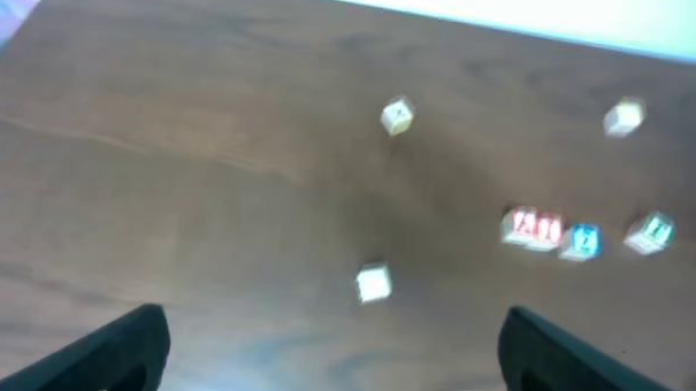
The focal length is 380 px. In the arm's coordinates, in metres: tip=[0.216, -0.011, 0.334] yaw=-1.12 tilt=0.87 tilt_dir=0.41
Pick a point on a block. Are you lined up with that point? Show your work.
Block: at (398, 113)
Where the gripper would land if lowered straight down: (313, 348)
Gap right in the picture ≈ 0.106 m
Gap up in the picture ≈ 0.293 m
Picture right, in the arm's axes = (cos(yaw), sin(yaw)) = (cos(-1.12), sin(-1.12)) = (0.436, -0.900)
Picture up, in the arm's axes = (-sin(yaw), cos(yaw)) = (0.900, 0.436)
Move = gap right * picture right + gap up * picture up = 0.106 * (0.436, -0.900) + 0.293 * (0.900, 0.436) = (0.310, 0.032) m
Target = tip + move = (0.216, -0.011) + (0.310, 0.032) = (0.526, 0.021) m
Length of the move = sqrt(0.310^2 + 0.032^2) = 0.312 m
Lined up (within 0.02 m)? 0.312 >= 0.02, so no
